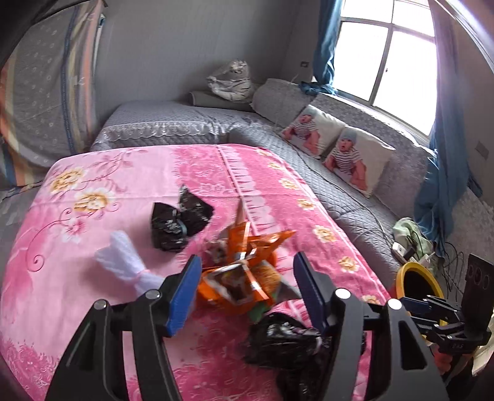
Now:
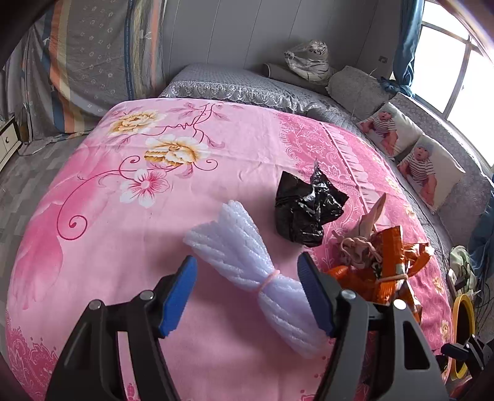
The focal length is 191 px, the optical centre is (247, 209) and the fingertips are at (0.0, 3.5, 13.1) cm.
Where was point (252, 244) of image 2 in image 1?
[125, 255]
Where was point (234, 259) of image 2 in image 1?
[118, 265]
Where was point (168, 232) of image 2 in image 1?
[89, 256]
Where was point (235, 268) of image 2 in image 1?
[120, 271]
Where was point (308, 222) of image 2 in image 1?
[167, 235]
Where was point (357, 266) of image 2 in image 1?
[215, 261]
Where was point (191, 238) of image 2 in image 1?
[98, 256]
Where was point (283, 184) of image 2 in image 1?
[154, 212]
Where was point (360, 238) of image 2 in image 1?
[222, 239]
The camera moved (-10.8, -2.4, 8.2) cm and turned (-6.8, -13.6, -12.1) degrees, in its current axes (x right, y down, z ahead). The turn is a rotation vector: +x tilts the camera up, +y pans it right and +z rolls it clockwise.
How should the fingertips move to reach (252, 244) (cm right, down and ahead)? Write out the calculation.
Same point in image 1: (125, 255)
Lens distortion: too large to triangulate
Depth: about 14.8 cm
Right of the camera = (x - centre x) * depth / focal length = (252 - 247) * 14.8 / 191 = 0.4 cm
Down from the camera = (y - centre y) * depth / focal length = (244 - 209) * 14.8 / 191 = 2.7 cm
From the fingertips = (right, down, depth) - fingertips = (0.4, 2.7, 14.8) - (0.0, 3.5, 13.1) = (0.4, -0.8, 1.7) cm
Between the fingers? no
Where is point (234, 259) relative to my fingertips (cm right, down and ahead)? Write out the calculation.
Same point in image 1: (118, 265)
Lens distortion: too large to triangulate
Depth: about 14.7 cm
Right of the camera = (x - centre x) * depth / focal length = (234 - 247) * 14.7 / 191 = -1.0 cm
Down from the camera = (y - centre y) * depth / focal length = (259 - 209) * 14.7 / 191 = 3.8 cm
From the fingertips = (right, down, depth) - fingertips = (-1.0, 3.8, 14.7) - (0.0, 3.5, 13.1) = (-1.0, 0.3, 1.6) cm
Between the fingers? maybe
